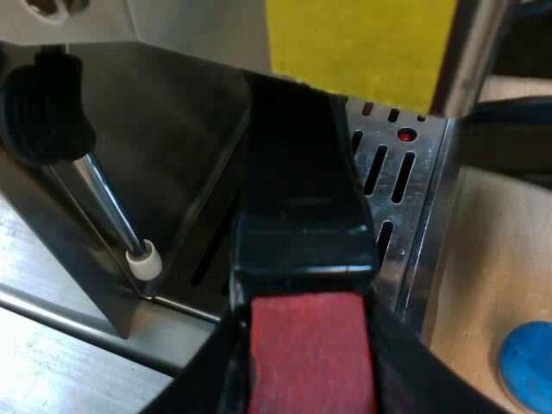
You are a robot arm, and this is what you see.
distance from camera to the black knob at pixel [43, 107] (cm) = 13.9
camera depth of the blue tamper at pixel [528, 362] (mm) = 267
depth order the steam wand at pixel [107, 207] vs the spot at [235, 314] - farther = steam wand at pixel [107, 207]
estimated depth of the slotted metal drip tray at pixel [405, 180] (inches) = 11.2
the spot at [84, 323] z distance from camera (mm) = 247
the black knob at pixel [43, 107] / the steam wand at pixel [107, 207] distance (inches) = 2.0
